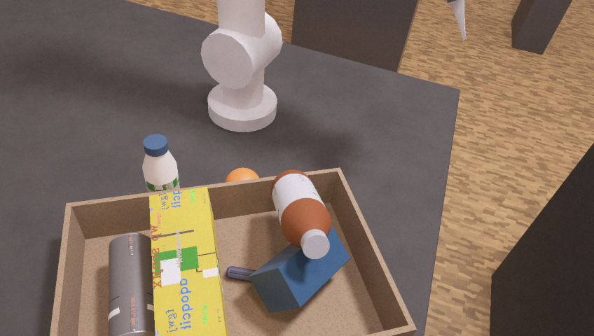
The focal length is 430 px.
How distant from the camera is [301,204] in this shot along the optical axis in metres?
0.505

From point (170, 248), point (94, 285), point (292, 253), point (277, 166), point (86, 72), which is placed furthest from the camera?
point (86, 72)

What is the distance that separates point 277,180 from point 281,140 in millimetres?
217

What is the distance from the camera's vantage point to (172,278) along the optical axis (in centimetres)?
47.6

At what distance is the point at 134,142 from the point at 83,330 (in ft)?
1.122

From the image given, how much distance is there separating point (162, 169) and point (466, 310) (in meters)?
1.058

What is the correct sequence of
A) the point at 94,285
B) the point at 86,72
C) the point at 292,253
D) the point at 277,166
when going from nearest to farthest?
the point at 292,253 < the point at 94,285 < the point at 277,166 < the point at 86,72

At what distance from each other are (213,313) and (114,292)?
12.5cm

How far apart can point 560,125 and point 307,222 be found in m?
1.930

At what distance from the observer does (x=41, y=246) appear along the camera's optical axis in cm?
59.9

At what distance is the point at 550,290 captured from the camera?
0.954 meters

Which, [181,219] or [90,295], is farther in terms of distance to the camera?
[90,295]

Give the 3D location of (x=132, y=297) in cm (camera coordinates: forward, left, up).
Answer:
(48.8, 18.6, -14.6)

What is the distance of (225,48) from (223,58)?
21mm

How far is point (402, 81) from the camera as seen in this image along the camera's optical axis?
0.985m

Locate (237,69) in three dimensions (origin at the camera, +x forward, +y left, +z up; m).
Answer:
(0.718, 0.098, 0.163)

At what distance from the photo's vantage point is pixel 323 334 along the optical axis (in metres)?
0.545

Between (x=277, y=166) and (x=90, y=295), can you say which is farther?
(x=277, y=166)

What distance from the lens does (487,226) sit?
1.510 m

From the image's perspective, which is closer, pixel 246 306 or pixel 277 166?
pixel 246 306

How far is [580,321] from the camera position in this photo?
0.801 m

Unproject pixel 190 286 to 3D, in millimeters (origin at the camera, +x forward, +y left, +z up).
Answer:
(473, 116, -129)

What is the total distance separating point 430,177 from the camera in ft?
2.526
